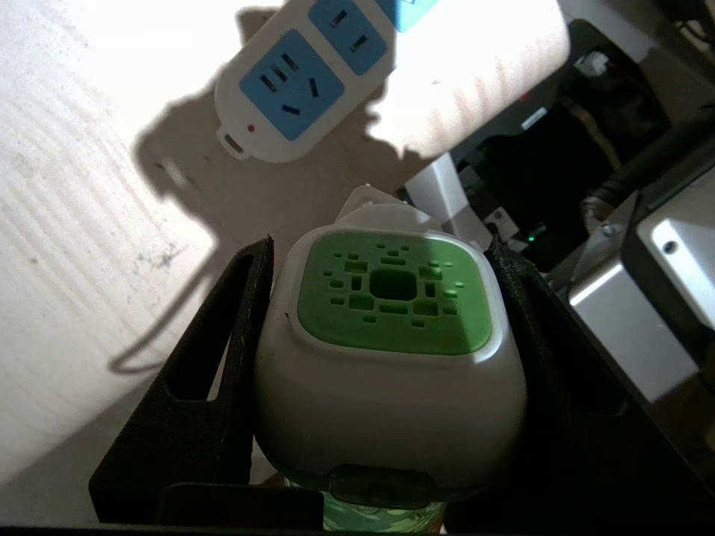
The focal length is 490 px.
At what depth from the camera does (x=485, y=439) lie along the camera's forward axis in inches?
2.99

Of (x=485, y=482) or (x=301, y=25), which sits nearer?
(x=485, y=482)

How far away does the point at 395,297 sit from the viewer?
0.305ft

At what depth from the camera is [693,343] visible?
1.353ft

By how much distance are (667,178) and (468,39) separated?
0.889ft

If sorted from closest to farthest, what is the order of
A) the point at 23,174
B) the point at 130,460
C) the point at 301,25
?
1. the point at 130,460
2. the point at 301,25
3. the point at 23,174

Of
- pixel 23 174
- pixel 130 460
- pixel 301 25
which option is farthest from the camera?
pixel 23 174

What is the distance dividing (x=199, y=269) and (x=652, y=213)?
13.90 inches

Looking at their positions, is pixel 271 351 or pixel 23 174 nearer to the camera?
pixel 271 351

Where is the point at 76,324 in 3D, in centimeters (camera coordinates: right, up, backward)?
(-16.6, -3.4, -27.7)

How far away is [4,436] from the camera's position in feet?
0.966

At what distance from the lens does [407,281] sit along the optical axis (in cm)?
9.2

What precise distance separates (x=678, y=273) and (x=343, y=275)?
1.281 feet

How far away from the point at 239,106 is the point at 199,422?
174 mm

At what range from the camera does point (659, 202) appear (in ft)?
1.320

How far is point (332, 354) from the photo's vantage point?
3.08 inches

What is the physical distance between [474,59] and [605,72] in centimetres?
69.0

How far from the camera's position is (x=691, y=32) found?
0.812 meters

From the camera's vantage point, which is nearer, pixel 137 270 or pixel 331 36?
pixel 331 36

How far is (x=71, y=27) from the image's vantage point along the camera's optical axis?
0.726 feet

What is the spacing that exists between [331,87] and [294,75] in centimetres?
1.7

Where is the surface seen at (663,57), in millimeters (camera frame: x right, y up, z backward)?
(502, 345, -817)

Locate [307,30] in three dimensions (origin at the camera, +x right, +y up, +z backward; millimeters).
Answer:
(-21, 101, -205)
